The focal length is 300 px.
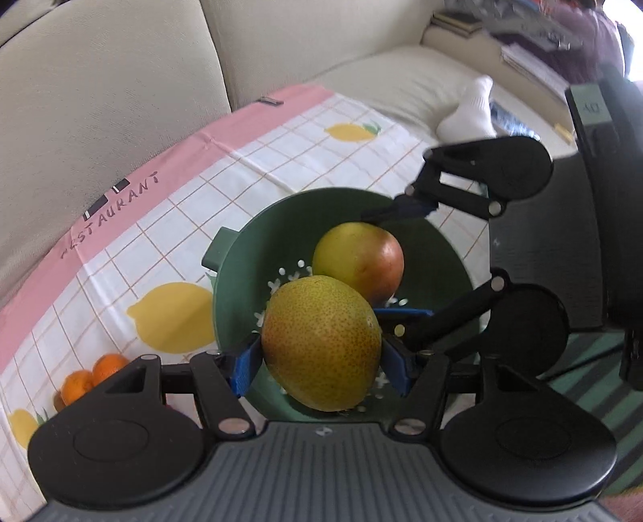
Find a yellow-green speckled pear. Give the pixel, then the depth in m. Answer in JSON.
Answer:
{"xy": [322, 341], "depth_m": 0.119}

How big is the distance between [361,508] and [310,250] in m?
0.257

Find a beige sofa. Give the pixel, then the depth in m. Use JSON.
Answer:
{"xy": [101, 100], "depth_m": 0.273}

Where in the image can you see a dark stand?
[603, 201]

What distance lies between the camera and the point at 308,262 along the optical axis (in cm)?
29.6

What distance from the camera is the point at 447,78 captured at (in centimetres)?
57.9

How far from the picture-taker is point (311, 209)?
25.4 cm

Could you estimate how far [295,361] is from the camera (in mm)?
120

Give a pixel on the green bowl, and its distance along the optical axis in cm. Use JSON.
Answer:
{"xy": [241, 281], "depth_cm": 22.8}

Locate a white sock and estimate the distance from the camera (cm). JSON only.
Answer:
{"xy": [470, 109], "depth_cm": 45.4}

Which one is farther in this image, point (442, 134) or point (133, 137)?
point (442, 134)

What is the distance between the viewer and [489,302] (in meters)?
0.133

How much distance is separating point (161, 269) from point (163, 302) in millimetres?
38

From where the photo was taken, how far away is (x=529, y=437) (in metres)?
0.048

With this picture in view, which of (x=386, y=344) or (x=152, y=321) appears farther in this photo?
(x=152, y=321)

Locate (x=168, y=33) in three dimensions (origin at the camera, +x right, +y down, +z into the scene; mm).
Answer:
(-225, -343, 292)

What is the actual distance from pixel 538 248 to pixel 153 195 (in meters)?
0.389

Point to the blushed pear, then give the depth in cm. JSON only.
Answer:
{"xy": [358, 261], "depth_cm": 20.1}

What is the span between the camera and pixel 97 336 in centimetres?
23.4

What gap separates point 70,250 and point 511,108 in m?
0.970

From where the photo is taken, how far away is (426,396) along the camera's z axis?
73 mm

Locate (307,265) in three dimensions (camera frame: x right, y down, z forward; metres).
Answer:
(-0.015, -0.002, 0.297)

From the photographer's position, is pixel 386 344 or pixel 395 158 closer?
pixel 386 344
